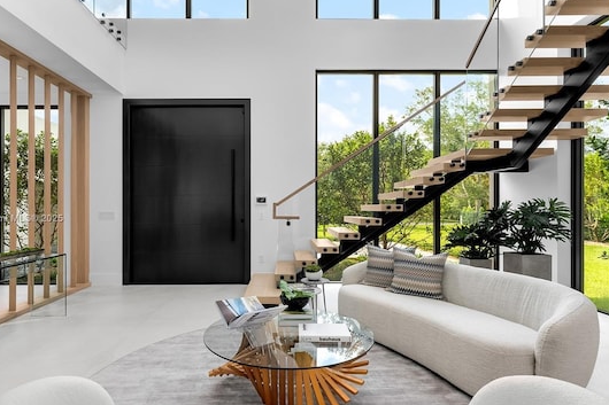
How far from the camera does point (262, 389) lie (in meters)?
2.49

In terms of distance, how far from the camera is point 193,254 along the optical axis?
6.55 metres

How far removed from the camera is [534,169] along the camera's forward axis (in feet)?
20.6

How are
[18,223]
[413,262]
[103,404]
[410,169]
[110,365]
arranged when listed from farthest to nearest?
[410,169] > [18,223] > [413,262] > [110,365] > [103,404]

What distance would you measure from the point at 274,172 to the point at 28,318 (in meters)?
3.72

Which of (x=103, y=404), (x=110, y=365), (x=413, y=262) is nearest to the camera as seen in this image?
(x=103, y=404)

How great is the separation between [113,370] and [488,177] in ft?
20.3

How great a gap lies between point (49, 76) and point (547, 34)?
5.71 metres

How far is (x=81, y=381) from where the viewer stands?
153 cm

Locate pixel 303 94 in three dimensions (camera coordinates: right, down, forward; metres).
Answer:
(-0.02, -1.65, 6.69)

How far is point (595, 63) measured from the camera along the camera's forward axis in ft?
13.9

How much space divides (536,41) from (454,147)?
1.85 m

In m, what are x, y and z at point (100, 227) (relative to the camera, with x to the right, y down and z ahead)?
(-3.10, 0.38, 6.38)

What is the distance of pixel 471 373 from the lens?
271 centimetres

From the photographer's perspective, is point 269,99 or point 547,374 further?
point 269,99

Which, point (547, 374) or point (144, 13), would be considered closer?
point (547, 374)

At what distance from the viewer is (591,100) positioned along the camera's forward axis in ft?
16.8

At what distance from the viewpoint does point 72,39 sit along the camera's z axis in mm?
4994

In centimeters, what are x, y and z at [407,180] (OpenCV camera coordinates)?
(142, -30, 606)

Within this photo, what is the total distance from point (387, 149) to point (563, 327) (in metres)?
4.13

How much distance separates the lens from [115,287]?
6.25 meters

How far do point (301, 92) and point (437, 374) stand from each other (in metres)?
4.74
